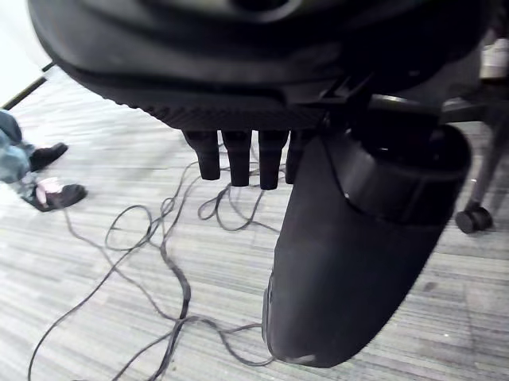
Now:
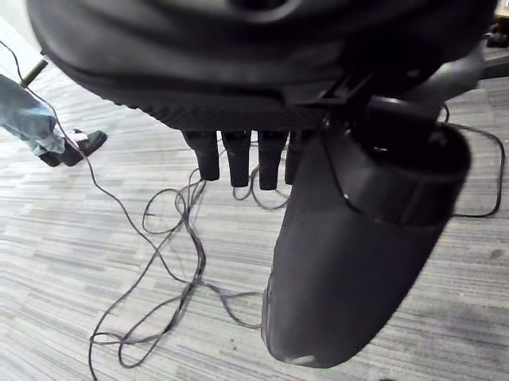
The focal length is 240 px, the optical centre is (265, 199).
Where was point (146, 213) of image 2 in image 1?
[113, 227]
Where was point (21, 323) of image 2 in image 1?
out of view
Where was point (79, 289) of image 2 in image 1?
[31, 300]
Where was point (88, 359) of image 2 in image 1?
[27, 372]
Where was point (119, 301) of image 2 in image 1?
[68, 315]
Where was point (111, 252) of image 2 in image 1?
[70, 264]
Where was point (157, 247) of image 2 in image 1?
[116, 262]
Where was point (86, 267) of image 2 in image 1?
[42, 277]
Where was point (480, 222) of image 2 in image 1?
hidden
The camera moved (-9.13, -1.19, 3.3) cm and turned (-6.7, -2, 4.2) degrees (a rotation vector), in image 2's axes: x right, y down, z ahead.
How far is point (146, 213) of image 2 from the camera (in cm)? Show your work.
Match in image 1: (113, 227)
Lens distortion: small
Corrected for the turn = (113, 227) rotated by (6.7, 2, -4.2) degrees = (127, 209)
Shift in x = 127 − 146 = -19 px
Pixels from centre = 127 − 265 = -138 px
Depth = (focal length × move right − pixels from centre × move ahead) / shift = (240 × (-9.13) − (-138) × 3.3) / (-19) = (-2191.2 − (-455.4)) / (-19) = -1735.8 / (-19) = 91.4 cm
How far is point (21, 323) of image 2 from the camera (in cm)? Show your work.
Match in image 1: out of view, so can't triangulate
Depth by eye ≈ 83.3 cm
